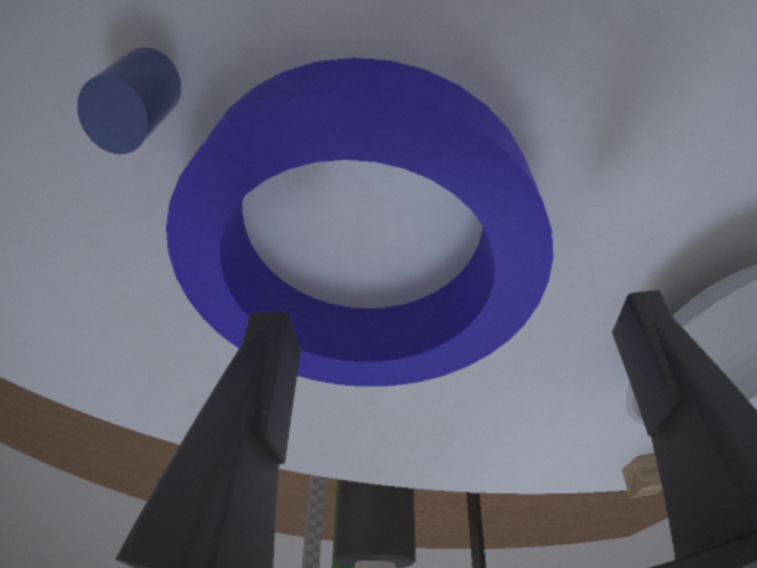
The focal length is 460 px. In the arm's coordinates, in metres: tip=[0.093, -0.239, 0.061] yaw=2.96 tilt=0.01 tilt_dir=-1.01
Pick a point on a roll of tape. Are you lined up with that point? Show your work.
Roll of tape: at (376, 129)
Spot straight below the gripper: (448, 219)
Gap right in the picture ≈ -0.018 m
Gap up in the picture ≈ 0.043 m
Picture right, in the arm's axes = (cos(yaw), sin(yaw)) = (cos(2.96), sin(2.96)) = (-0.984, 0.181)
Picture up, in the arm's axes = (-sin(yaw), cos(yaw)) = (-0.181, -0.984)
Move = gap right × picture right + gap up × picture up = -0.018 × (-0.984, 0.181) + 0.043 × (-0.181, -0.984) = (0.010, -0.046) m
Goal = tip + move = (0.093, -0.239) + (0.010, -0.046) = (0.103, -0.285) m
Length of the move = √(0.010² + (-0.046)²) = 0.047 m
Lined up (within 0.02 m)? 0.047 ≥ 0.02, so no
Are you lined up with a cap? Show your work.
Cap: at (129, 100)
Spot straight below the gripper: (448, 219)
Gap right in the picture ≈ -0.076 m
Gap up in the picture ≈ 0.055 m
Picture right, in the arm's axes = (cos(yaw), sin(yaw)) = (cos(2.96), sin(2.96)) = (-0.984, 0.181)
Picture up, in the arm's axes = (-sin(yaw), cos(yaw)) = (-0.181, -0.984)
Move = gap right × picture right + gap up × picture up = -0.076 × (-0.984, 0.181) + 0.055 × (-0.181, -0.984) = (0.065, -0.068) m
Goal = tip + move = (0.093, -0.239) + (0.065, -0.068) = (0.158, -0.307) m
Length of the move = √(0.065² + (-0.068)²) = 0.094 m
Lined up (within 0.02 m)? 0.094 ≥ 0.02, so no
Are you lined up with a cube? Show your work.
Cube: at (641, 476)
Spot straight below the gripper: (448, 219)
Gap right in the picture ≈ 0.143 m
Gap up in the picture ≈ -0.224 m
Picture right, in the arm's axes = (cos(yaw), sin(yaw)) = (cos(2.96), sin(2.96)) = (-0.984, 0.181)
Picture up, in the arm's axes = (-sin(yaw), cos(yaw)) = (-0.181, -0.984)
Move = gap right × picture right + gap up × picture up = 0.143 × (-0.984, 0.181) + (-0.224) × (-0.181, -0.984) = (-0.100, 0.246) m
Goal = tip + move = (0.093, -0.239) + (-0.100, 0.246) = (-0.007, 0.007) m
Length of the move = √((-0.100)² + 0.246²) = 0.266 m
Lined up (within 0.02 m)? 0.266 ≥ 0.02, so no
